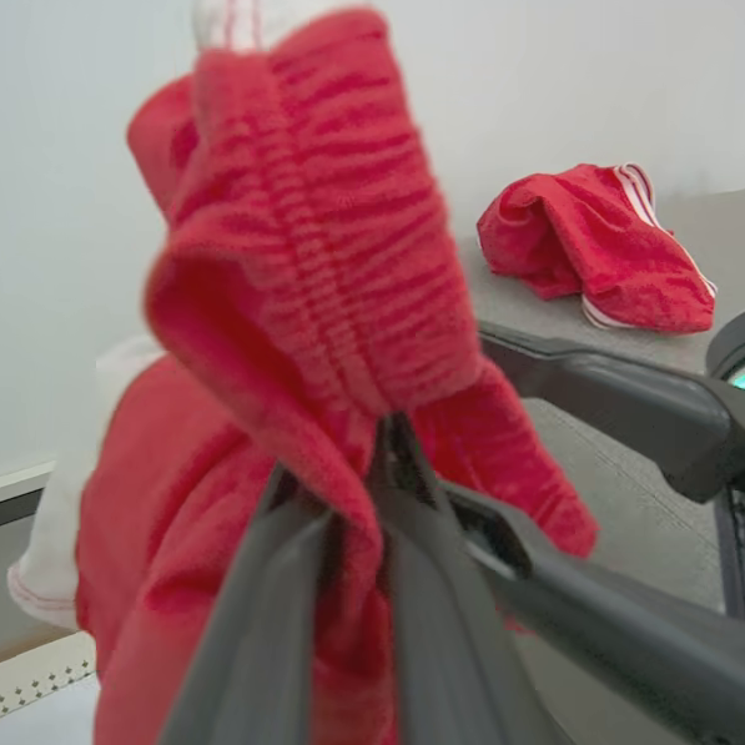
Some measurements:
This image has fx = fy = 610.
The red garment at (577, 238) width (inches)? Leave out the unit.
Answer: 6.9
